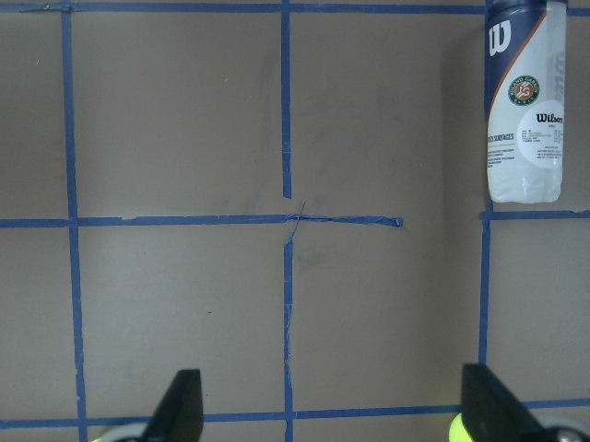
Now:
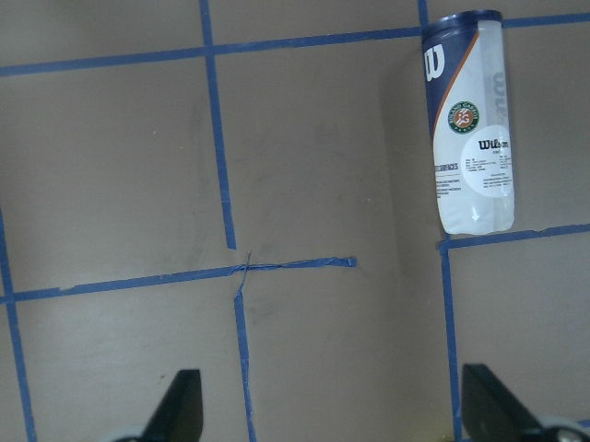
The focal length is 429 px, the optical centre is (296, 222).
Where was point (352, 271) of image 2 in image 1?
[398, 231]
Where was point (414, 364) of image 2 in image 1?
[446, 326]
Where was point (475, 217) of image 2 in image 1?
[525, 186]
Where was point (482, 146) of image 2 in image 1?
[539, 119]
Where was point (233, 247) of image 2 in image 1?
[289, 196]
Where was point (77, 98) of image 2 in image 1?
[159, 40]
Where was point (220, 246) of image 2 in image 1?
[277, 194]
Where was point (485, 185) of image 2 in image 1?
[538, 156]
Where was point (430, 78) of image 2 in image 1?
[493, 52]
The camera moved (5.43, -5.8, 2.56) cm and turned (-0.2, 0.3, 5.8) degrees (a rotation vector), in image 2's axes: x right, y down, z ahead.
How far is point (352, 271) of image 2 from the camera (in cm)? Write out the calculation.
In image 1: (398, 231)
Lens distortion: small
With the camera's turn undone = (398, 231) rotated by (0.2, -0.3, -5.8) degrees = (396, 219)
Parallax in y = 219 − 271 = -52 px
Pixels from centre = 219 − 222 = -3 px
Depth = (focal length × move down − pixels from centre × move ahead) ÷ parallax = (429 × (-5.8) − (-3) × 2.56) ÷ (-52) = (-2488.2 − (-7.68)) ÷ (-52) = -2480.52 ÷ (-52) = 47.7 cm
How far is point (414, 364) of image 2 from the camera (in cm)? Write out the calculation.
In image 1: (446, 326)
Lens distortion: small
With the camera's turn undone = (446, 326) rotated by (0.2, -0.3, -5.8) degrees = (453, 309)
Parallax in y = 309 − 364 = -55 px
Pixels from centre = 309 − 222 = 87 px
Depth = (focal length × move down − pixels from centre × move ahead) ÷ parallax = (429 × (-5.8) − 87 × 2.56) ÷ (-55) = (-2488.2 − 222.72) ÷ (-55) = -2710.92 ÷ (-55) = 49.3 cm
